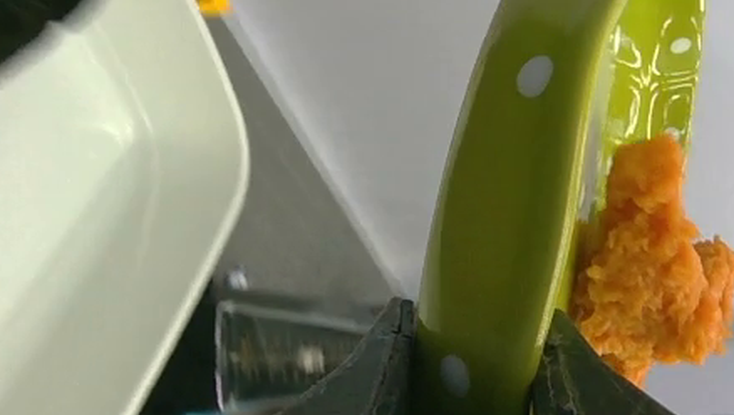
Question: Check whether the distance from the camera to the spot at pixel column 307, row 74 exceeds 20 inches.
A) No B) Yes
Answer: B) Yes

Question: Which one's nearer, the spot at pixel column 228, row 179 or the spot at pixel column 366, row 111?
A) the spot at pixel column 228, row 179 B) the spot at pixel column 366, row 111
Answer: A) the spot at pixel column 228, row 179

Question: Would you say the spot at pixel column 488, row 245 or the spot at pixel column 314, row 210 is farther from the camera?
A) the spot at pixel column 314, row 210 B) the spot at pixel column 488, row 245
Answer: A) the spot at pixel column 314, row 210

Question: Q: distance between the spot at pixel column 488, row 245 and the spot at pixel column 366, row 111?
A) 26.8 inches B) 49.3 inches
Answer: A) 26.8 inches

